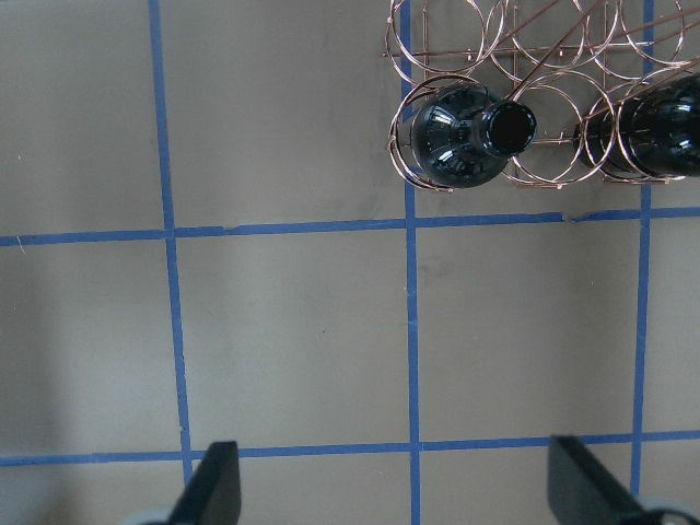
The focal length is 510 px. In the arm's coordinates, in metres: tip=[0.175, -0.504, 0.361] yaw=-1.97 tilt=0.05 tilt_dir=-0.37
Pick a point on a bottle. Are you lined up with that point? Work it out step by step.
Bottle: at (465, 131)
Going straight down, the gripper lands at: (365, 296)
Gap right in the picture ≈ 0.059 m
Gap up in the picture ≈ 0.127 m
Picture right, in the arm's axes = (cos(yaw), sin(yaw)) = (cos(-1.97), sin(-1.97)) = (-0.389, -0.921)
Picture up, in the arm's axes = (-sin(yaw), cos(yaw)) = (0.921, -0.389)
Move = gap right × picture right + gap up × picture up = 0.059 × (-0.389, -0.921) + 0.127 × (0.921, -0.389) = (0.094, -0.104) m
Target = tip + move = (0.175, -0.504) + (0.094, -0.104) = (0.269, -0.608) m
Distance to move = √(0.094² + (-0.104)²) = 0.140 m
Lined up (within 0.02 m)? 0.140 ≥ 0.02, so no
